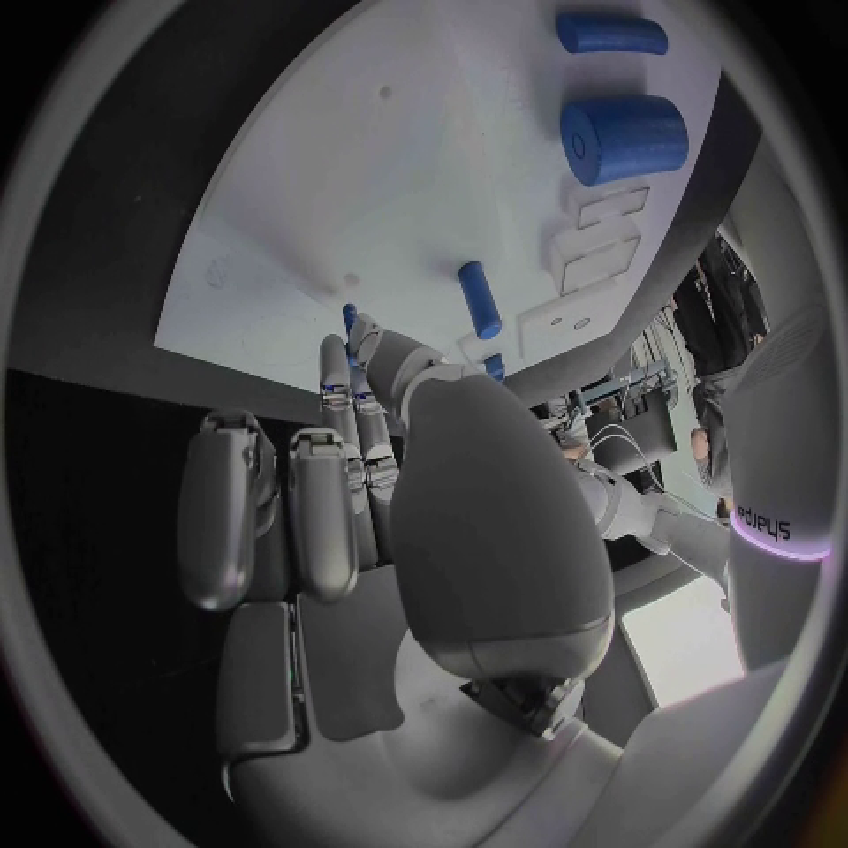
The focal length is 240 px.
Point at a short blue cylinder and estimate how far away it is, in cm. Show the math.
Pixel: (476, 287)
Opposite edges: (469, 264), (491, 337)
Size in pixels = √((491 - 469)² + (337 - 264)²) = 76 px
Actual size ≈ 4.1 cm
Distance from the camera = focal length × actual size / size in pixels = 240 × 4.1 / 76 = 12.9 cm
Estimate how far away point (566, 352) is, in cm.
34.9
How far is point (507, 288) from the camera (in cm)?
17.8
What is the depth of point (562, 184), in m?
0.10
